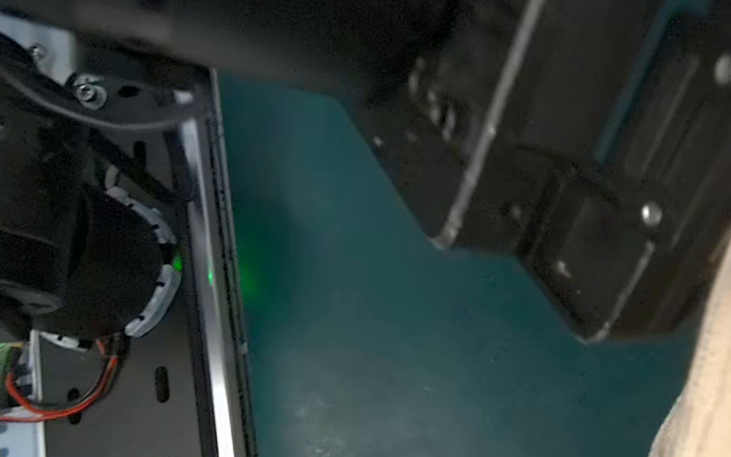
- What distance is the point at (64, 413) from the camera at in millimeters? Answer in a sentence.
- Looking through the camera, the point at (64, 413) is about 316 mm away.
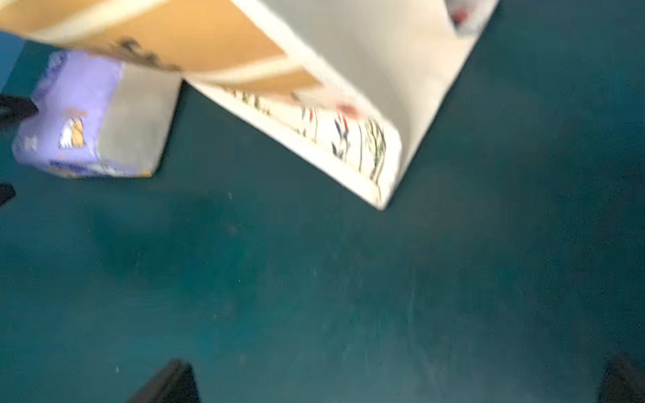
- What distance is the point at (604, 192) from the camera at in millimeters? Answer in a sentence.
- Looking through the camera, the point at (604, 192) is about 204 mm away.
